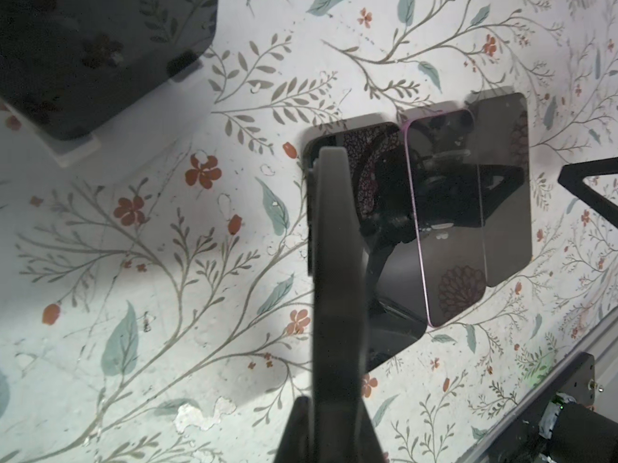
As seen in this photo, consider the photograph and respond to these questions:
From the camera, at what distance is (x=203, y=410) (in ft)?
0.56

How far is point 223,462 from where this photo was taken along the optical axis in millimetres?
177

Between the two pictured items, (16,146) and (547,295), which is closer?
(16,146)

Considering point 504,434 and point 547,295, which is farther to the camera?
point 547,295

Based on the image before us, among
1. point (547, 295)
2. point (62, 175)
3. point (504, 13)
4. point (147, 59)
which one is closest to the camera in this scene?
point (147, 59)

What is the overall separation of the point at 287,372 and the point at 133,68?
0.521 ft

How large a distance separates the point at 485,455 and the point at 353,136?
31.2 cm

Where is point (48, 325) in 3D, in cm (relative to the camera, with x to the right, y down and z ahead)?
(-10.8, 3.7, 13.9)

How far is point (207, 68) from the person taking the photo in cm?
15.7

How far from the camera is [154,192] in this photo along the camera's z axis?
0.15 m

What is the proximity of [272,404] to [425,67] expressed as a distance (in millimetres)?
231

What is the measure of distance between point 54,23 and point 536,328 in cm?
40.9

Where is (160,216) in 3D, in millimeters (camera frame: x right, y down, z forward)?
(-69, -7, 153)

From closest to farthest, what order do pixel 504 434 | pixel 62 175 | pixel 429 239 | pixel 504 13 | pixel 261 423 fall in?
pixel 62 175 → pixel 261 423 → pixel 429 239 → pixel 504 13 → pixel 504 434

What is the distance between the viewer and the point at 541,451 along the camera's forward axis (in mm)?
312

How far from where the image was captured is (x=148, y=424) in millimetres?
159

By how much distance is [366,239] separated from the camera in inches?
7.75

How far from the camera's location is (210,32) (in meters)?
0.13

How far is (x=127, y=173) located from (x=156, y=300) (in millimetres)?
56

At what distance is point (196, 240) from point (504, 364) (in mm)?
305

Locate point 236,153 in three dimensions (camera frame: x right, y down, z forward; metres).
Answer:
(-0.037, -0.037, 0.166)

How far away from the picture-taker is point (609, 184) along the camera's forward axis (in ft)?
1.19

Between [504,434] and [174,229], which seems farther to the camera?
[504,434]
